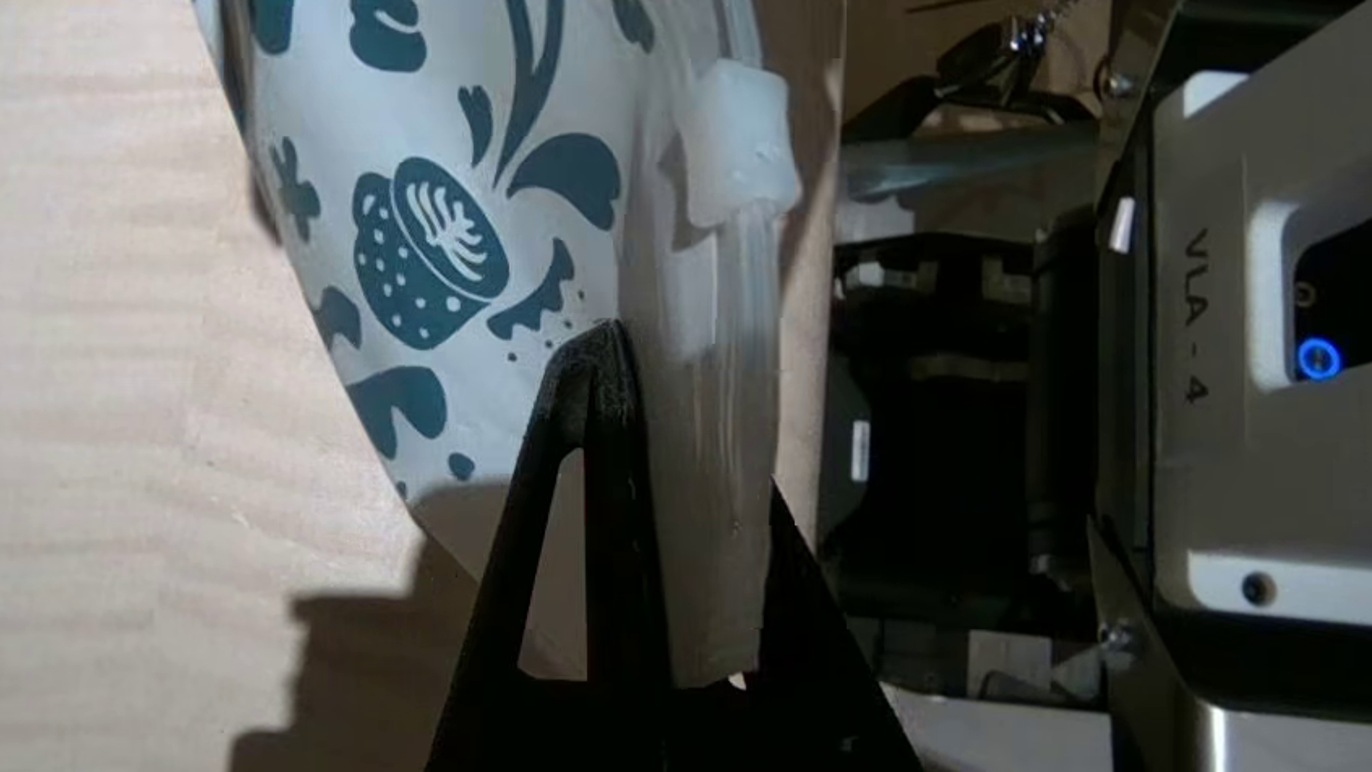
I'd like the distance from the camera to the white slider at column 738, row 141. Roughly 8.1 cm
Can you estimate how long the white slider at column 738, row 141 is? Roughly 1.2 cm
